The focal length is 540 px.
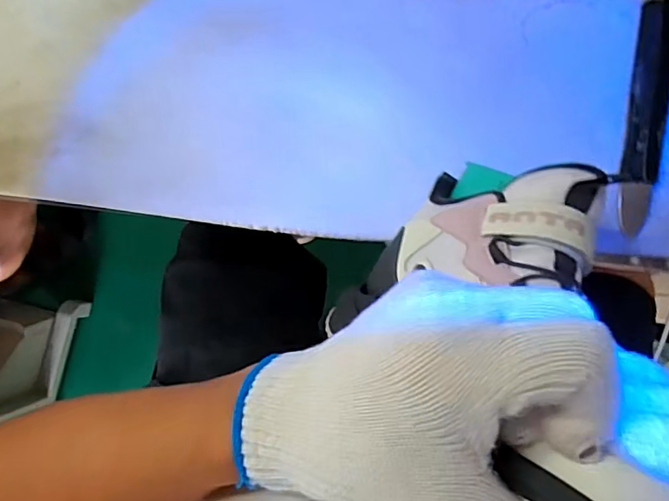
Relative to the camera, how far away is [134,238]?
3.551ft

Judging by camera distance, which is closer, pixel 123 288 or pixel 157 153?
pixel 157 153

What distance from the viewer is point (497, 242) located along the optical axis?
0.290 meters

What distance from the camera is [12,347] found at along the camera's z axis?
97.0 centimetres

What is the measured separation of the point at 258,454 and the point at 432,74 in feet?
0.971

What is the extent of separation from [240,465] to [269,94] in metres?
0.269

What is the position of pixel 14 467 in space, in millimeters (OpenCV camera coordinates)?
(-156, 105, 262)

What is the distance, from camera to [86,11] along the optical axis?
401 mm

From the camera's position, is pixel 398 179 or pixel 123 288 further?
pixel 123 288

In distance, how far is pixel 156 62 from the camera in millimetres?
395

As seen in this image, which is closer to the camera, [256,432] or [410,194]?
[256,432]

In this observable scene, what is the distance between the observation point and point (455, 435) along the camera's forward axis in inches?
7.60

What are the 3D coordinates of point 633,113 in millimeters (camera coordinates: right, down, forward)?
(210, -97, 381)

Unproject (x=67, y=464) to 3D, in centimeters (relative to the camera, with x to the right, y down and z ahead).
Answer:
(-12.8, 10.2, 25.9)

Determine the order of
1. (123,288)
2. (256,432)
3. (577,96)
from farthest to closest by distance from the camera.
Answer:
(123,288) → (577,96) → (256,432)

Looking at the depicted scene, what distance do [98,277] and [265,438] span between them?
1.040 metres

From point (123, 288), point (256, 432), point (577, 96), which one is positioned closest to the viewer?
point (256, 432)

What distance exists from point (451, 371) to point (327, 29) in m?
0.302

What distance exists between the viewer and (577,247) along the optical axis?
11.10 inches

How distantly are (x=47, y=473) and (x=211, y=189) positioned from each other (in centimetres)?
21.1

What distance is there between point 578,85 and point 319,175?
7.90 inches

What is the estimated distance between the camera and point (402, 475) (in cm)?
19.9

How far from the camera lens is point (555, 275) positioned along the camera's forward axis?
0.274 meters
